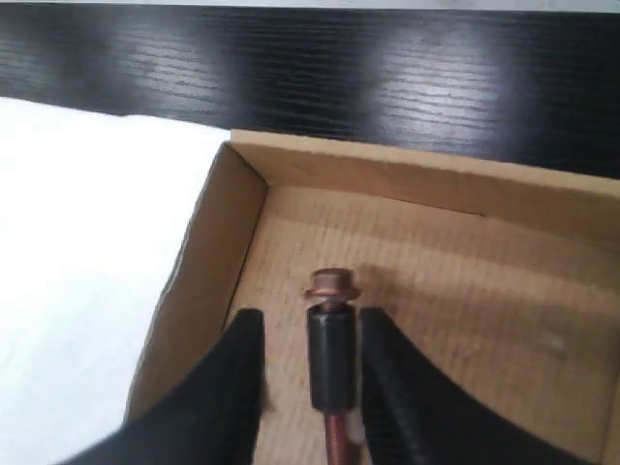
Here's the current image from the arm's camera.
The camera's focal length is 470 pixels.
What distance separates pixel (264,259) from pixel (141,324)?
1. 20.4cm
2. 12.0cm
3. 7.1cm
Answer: 3
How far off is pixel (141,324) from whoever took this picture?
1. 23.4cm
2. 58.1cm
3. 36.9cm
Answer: 1
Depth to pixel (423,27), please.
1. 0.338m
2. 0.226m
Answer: 2
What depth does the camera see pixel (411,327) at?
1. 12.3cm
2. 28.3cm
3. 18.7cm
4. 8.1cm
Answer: 3
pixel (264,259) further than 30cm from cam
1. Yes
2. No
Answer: 2
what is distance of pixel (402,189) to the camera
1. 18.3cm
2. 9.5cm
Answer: 1
